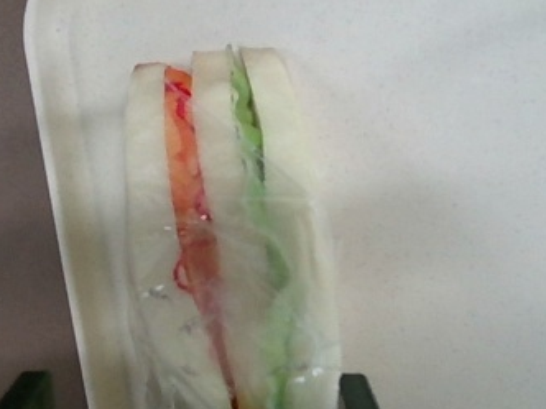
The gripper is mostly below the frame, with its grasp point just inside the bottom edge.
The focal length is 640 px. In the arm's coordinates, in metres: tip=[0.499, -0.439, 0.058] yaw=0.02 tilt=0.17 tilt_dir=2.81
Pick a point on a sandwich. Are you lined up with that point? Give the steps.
Sandwich: at (232, 314)
Spot straight below the gripper: (197, 394)
Offset right in the picture ~ 0.011 m
Offset up in the picture ~ 0.025 m
Picture right, in the arm's axes = (cos(yaw), sin(yaw)) = (cos(0.02), sin(0.02)) = (1.000, 0.020)
Picture up, in the arm's axes = (-sin(yaw), cos(yaw)) = (-0.020, 1.000)
Move = offset right * picture right + offset up * picture up = 0.011 * (1.000, 0.020) + 0.025 * (-0.020, 1.000) = (0.010, 0.025) m
New position = tip + move = (0.499, -0.439) + (0.010, 0.025) = (0.509, -0.414) m
Length of the move = sqrt(0.010**2 + 0.025**2) = 0.027 m
Lined up (within 0.02 m)? 0.027 >= 0.02, so no
